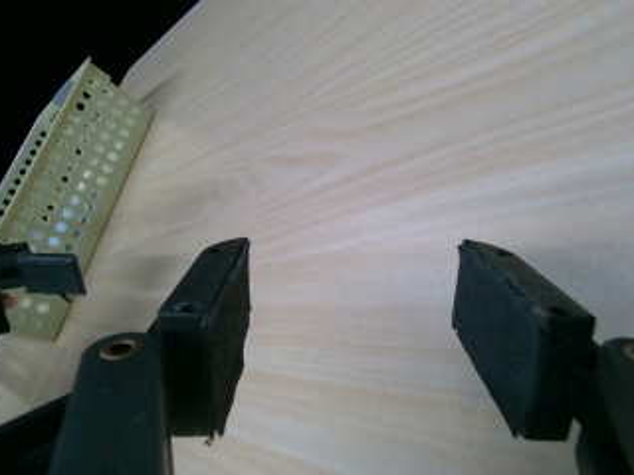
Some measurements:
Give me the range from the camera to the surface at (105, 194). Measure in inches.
17.2
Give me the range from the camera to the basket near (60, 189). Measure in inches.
16.0
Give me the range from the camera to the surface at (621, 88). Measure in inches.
5.0
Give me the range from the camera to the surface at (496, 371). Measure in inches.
3.2
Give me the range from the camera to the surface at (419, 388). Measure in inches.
5.2
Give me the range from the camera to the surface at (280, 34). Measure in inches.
12.9
